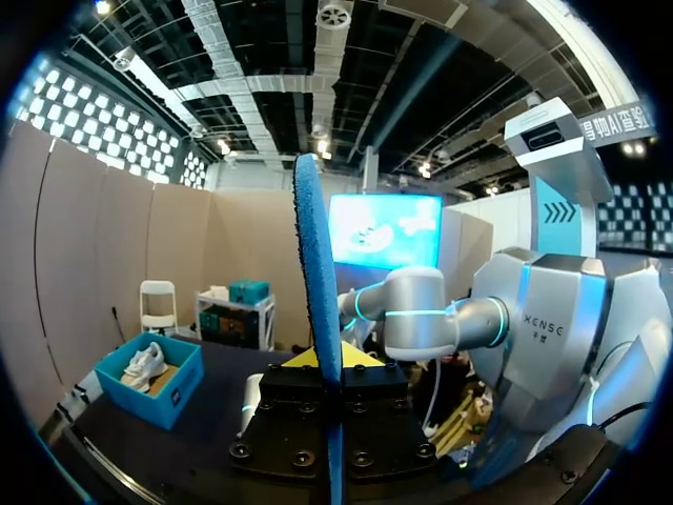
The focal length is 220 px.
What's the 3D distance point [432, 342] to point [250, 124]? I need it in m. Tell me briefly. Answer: From point [432, 342] to point [250, 124] it is 6.27 m.
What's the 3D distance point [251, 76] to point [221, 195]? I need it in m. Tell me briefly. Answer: From point [251, 76] to point [221, 195] it is 2.74 m.
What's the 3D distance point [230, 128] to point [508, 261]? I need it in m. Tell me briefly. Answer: From point [230, 128] to point [508, 261] it is 7.50 m.
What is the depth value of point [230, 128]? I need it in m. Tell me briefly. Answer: Along the camera's viewing axis, point [230, 128] is 5.56 m out.
